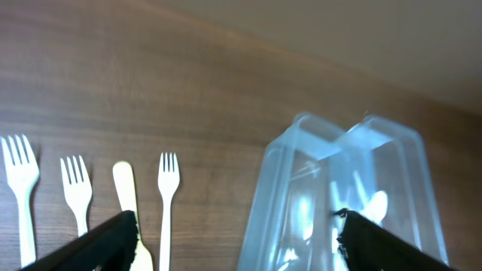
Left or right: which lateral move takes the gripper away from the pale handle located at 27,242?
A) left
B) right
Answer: B) right
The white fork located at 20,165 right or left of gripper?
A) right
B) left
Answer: B) left
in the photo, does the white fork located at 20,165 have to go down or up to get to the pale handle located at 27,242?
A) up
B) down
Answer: B) down
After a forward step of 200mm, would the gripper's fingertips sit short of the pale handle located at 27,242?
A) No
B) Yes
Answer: A) No
